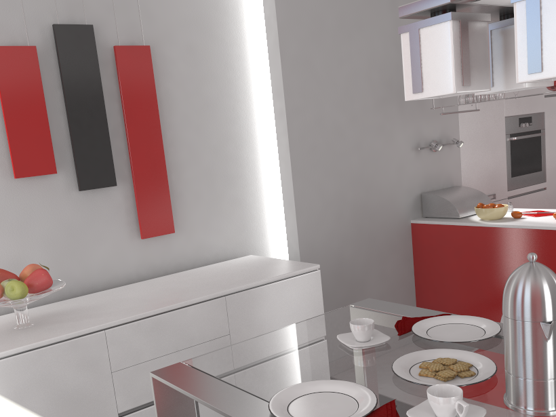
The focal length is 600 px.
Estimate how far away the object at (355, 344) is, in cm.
155.2
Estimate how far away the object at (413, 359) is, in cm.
130.7
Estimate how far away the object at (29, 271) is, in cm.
266.8
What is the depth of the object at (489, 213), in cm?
389.5
